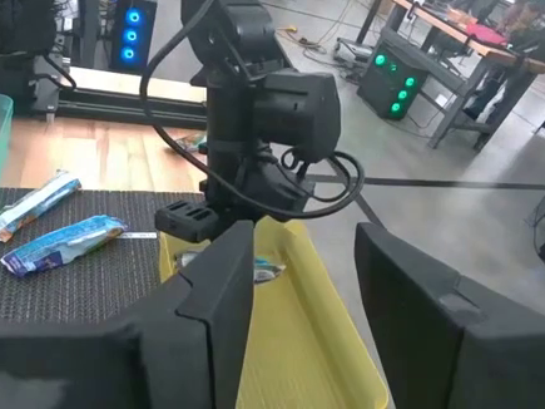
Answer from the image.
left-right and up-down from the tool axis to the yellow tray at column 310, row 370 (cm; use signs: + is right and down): [4, 30]
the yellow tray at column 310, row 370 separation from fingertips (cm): 39
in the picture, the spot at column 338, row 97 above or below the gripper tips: above
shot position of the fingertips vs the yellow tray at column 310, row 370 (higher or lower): higher
